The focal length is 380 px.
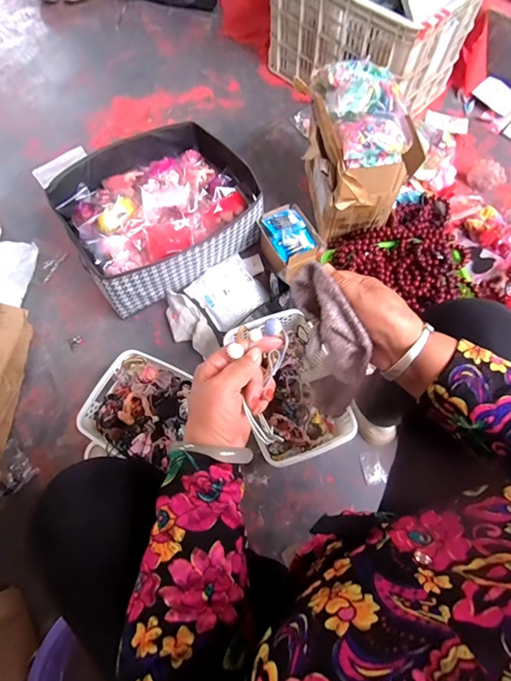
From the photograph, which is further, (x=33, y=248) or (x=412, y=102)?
(x=412, y=102)

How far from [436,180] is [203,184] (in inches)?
25.38

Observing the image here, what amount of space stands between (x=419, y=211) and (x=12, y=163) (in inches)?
47.07

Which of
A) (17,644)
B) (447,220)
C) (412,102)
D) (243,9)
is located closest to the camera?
(17,644)

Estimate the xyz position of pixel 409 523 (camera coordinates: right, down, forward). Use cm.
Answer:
(11.5, 13.8, 28.7)

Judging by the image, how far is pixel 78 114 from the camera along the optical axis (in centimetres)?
123.5

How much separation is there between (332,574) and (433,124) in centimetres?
131.3

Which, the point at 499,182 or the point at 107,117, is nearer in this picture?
the point at 499,182

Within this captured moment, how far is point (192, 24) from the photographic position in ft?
4.638

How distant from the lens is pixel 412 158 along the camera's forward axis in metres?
0.798

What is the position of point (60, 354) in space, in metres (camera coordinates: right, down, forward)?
(-0.459, 0.032, 0.902)

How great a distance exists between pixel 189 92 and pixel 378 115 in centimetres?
78.0

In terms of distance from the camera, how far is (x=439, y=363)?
1.113ft

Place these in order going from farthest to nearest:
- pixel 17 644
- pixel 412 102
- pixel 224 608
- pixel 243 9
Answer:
pixel 243 9 → pixel 412 102 → pixel 17 644 → pixel 224 608

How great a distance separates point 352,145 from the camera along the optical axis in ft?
2.490

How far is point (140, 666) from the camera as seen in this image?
0.262 m

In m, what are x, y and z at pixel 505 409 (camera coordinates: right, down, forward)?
(0.210, 0.058, 0.321)

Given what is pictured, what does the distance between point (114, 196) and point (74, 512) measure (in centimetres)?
77.8

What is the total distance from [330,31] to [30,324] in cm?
111.5

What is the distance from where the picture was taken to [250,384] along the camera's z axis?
0.353 metres

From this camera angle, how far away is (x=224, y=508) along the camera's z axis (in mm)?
311

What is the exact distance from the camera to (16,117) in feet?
4.092

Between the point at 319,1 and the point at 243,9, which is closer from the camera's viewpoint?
the point at 319,1
